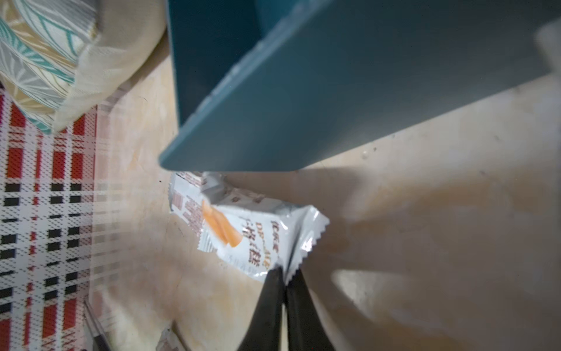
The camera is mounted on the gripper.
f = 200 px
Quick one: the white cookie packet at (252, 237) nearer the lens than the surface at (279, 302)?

No.

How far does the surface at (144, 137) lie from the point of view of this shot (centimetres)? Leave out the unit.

28

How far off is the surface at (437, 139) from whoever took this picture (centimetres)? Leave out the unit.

7

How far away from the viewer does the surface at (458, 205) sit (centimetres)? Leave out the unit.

7

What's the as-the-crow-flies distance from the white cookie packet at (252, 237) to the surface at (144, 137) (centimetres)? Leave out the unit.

27

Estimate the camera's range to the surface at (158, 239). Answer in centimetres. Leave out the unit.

23

